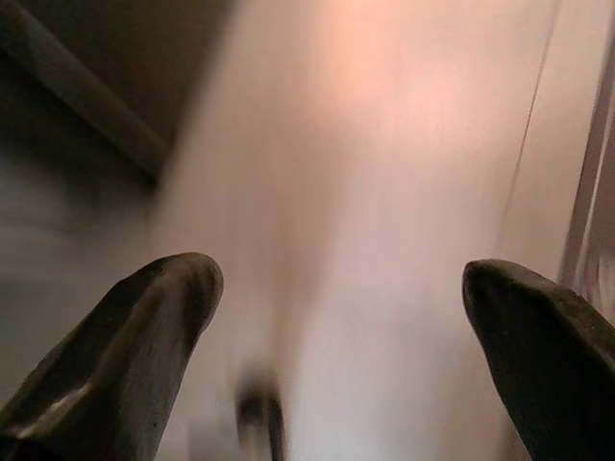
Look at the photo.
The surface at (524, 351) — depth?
approx. 7.7cm
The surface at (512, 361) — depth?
approx. 8.2cm
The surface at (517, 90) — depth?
approx. 74.2cm
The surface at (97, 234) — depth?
approx. 81.3cm
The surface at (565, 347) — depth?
approx. 6.5cm
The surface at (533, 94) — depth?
approx. 74.2cm
